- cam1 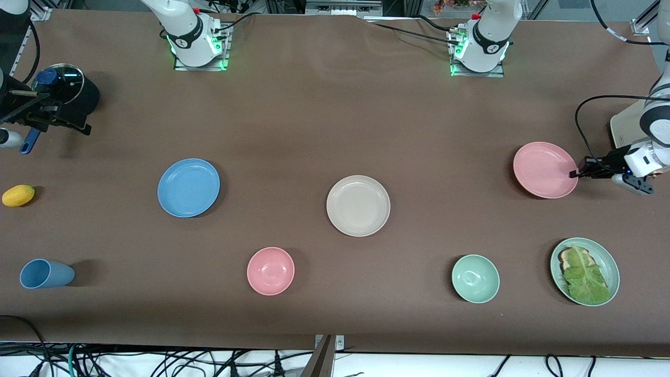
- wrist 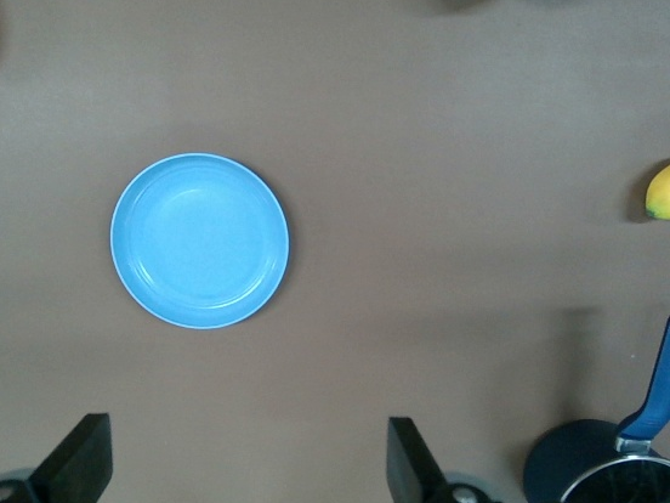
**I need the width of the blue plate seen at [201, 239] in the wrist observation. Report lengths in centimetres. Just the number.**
20.2

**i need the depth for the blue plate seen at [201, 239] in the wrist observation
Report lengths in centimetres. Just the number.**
54.2

